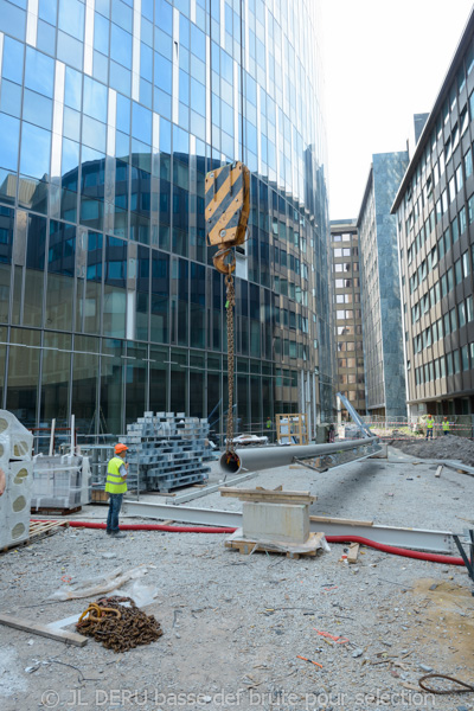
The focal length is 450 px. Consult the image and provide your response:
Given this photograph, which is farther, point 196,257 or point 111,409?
point 196,257

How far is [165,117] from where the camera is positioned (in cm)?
2389

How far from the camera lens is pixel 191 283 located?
81.3 ft

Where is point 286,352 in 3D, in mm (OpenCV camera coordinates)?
(3626, -218, 33125)

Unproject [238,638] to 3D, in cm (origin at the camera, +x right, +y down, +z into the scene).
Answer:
(2, 272, 432)

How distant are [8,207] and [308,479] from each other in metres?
15.0

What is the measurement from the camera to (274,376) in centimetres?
3128

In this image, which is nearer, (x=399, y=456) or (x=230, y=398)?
(x=230, y=398)

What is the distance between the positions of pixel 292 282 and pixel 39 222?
20802 millimetres

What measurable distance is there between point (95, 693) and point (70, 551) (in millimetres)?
4188

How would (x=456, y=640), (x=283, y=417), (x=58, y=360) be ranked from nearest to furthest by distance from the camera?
(x=456, y=640) < (x=58, y=360) < (x=283, y=417)

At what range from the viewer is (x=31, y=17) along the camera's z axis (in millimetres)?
18359

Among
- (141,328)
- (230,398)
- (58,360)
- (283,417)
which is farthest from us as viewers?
(283,417)

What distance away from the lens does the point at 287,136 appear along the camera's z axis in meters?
36.6

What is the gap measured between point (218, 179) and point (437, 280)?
36.6m

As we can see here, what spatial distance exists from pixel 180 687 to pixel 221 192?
5839 mm

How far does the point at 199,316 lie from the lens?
25156mm

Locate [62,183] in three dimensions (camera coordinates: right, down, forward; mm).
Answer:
(-7391, -7291, 19000)

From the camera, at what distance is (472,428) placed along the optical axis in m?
27.8

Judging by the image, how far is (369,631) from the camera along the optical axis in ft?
14.5

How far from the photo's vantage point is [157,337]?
22516mm

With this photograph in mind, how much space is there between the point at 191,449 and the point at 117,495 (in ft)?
17.6

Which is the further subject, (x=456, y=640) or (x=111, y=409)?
(x=111, y=409)
